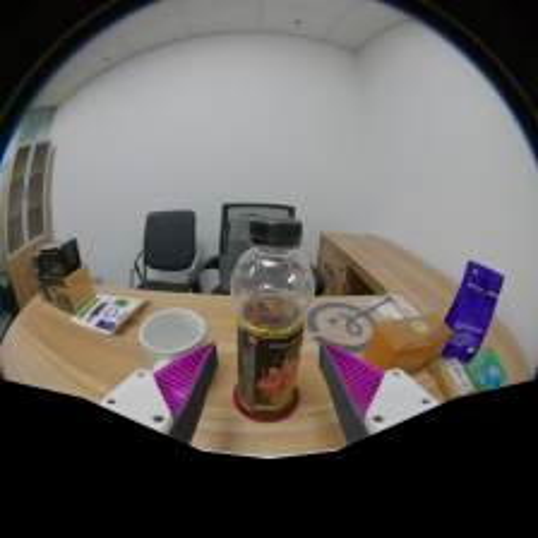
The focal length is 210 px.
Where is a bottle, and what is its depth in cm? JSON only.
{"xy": [272, 284], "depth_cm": 14.7}
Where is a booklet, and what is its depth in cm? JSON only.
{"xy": [104, 315], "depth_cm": 34.9}
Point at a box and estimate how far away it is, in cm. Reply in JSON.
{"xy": [409, 344], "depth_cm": 23.1}
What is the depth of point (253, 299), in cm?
15.1
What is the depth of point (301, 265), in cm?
15.8
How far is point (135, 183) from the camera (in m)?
1.310
